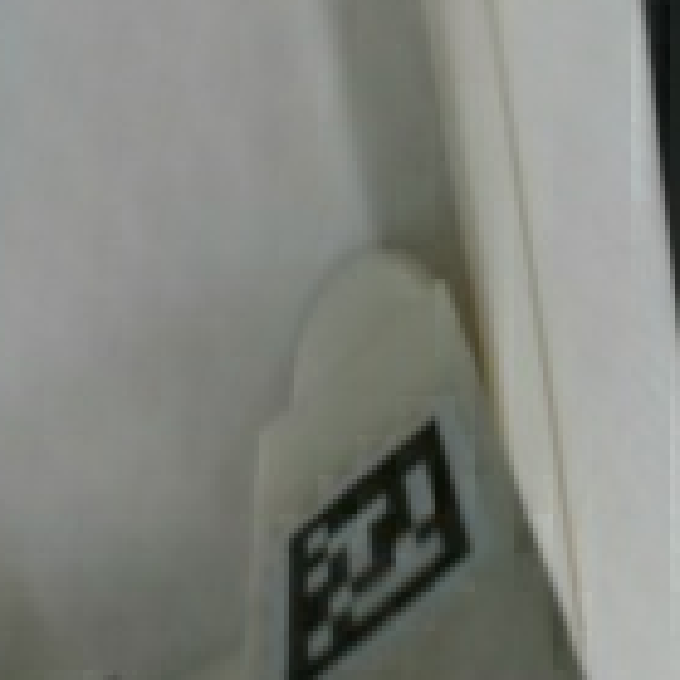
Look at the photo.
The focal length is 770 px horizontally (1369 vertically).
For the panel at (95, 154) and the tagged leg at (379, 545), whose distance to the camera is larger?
panel

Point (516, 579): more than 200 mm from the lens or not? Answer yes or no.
No

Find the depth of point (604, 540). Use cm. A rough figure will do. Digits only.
12

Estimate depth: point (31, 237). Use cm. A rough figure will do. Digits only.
14

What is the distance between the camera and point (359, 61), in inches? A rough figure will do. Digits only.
5

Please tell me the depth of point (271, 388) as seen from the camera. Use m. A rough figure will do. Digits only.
0.14

